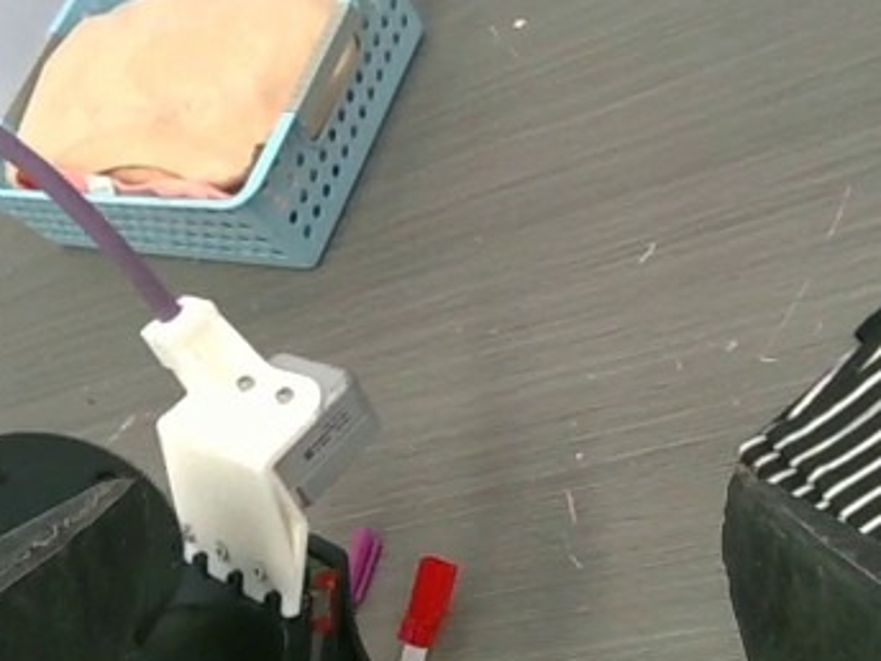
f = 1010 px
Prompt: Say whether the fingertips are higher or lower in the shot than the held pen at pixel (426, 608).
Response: higher

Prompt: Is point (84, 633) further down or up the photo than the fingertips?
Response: down

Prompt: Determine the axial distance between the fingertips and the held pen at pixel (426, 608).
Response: approx. 0.131 meters

